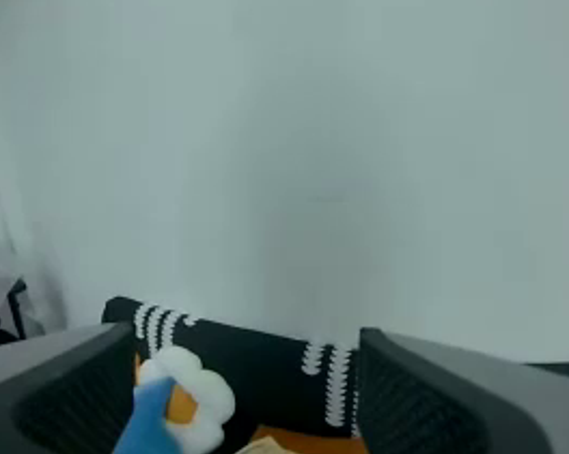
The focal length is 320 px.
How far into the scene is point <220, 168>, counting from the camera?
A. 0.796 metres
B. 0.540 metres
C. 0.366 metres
A

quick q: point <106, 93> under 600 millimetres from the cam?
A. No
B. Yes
A

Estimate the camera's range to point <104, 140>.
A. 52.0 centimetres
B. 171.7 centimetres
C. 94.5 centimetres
C

